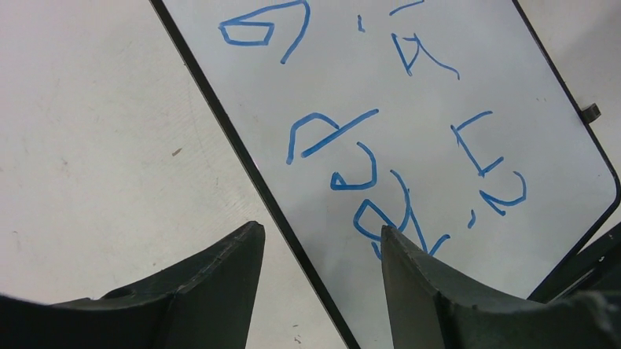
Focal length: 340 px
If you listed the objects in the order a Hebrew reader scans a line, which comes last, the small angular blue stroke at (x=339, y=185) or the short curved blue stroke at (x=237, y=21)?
the short curved blue stroke

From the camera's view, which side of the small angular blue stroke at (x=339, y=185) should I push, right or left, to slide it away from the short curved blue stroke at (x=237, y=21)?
left

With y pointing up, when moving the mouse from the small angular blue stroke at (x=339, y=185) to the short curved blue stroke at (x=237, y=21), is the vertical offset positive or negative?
positive

